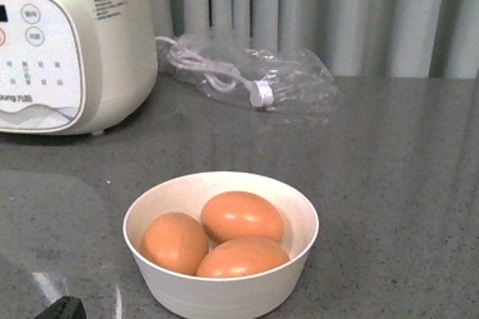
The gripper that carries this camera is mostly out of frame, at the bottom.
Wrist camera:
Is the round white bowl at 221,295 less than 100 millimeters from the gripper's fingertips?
No.
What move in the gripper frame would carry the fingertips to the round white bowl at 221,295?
17 millimeters left, 109 millimeters down, 130 millimeters forward.
